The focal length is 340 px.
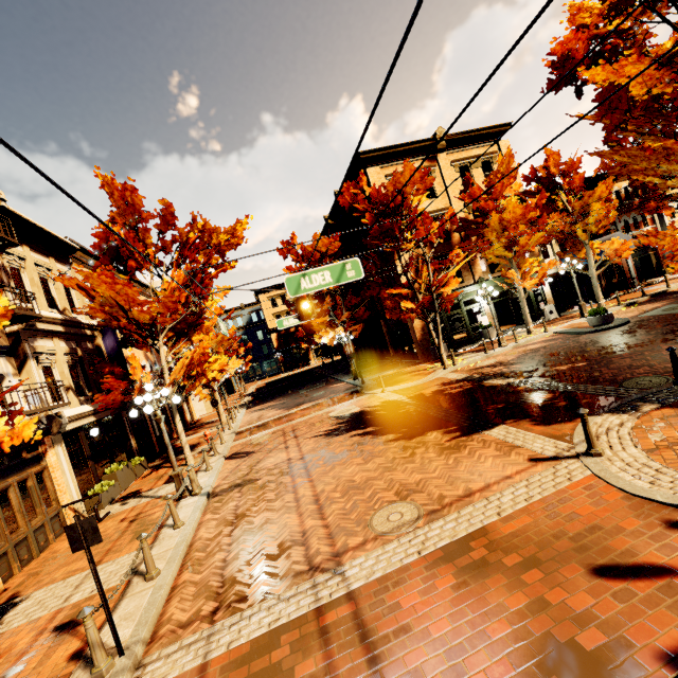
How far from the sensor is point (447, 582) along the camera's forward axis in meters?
4.42

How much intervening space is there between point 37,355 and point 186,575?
10477mm

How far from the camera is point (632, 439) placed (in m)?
6.27

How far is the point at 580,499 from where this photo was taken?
518 cm

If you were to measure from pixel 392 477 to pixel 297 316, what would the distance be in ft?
18.3

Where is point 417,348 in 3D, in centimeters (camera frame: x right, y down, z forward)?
(519, 59, 2230)

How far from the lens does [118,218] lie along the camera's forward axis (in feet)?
44.2

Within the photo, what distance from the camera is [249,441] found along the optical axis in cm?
1602

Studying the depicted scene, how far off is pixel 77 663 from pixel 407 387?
14.0 meters

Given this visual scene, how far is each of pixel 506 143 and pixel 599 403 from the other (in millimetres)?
22662

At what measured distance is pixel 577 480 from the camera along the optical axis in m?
5.64

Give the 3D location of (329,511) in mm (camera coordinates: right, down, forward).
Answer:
(-191, 3656, 7199)

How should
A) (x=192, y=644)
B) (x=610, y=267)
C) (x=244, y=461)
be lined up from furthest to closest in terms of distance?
(x=610, y=267) → (x=244, y=461) → (x=192, y=644)

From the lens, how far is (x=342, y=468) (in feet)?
30.3

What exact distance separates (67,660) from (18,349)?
1010cm

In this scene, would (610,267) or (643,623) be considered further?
(610,267)

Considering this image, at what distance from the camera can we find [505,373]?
45.1 feet

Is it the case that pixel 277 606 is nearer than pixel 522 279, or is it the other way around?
pixel 277 606

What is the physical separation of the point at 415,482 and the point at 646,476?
383 cm

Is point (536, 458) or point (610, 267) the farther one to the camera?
point (610, 267)

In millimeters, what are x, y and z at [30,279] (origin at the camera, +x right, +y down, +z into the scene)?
(-11814, -2290, 12969)

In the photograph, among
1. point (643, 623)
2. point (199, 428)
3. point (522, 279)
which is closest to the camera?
point (643, 623)

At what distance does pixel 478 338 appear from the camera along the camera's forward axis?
2302 cm
